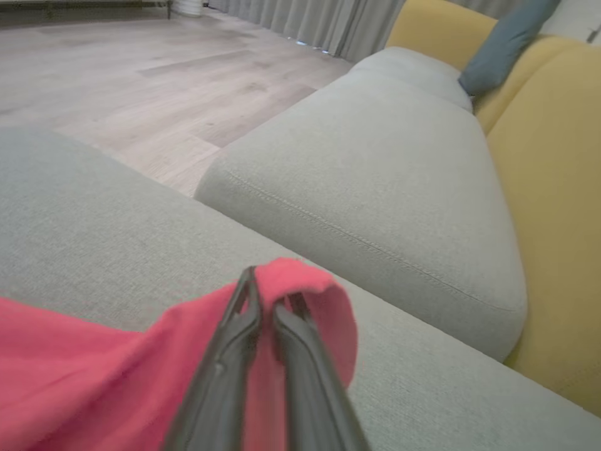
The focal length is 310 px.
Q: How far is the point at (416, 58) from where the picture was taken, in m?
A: approximately 1.92 meters
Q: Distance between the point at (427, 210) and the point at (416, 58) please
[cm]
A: approximately 173 centimeters
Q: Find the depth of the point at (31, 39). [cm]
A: approximately 148 centimeters
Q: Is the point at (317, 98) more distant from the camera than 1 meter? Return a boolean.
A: false
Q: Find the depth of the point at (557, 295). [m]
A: approximately 0.48 meters
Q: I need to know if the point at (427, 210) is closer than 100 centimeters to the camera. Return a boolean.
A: true
